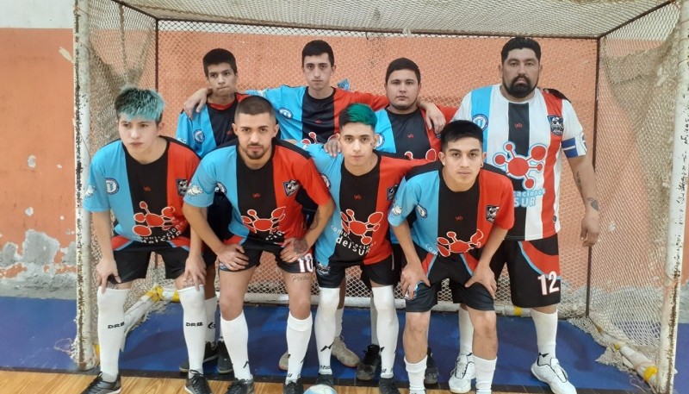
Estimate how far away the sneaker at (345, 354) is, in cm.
285.7
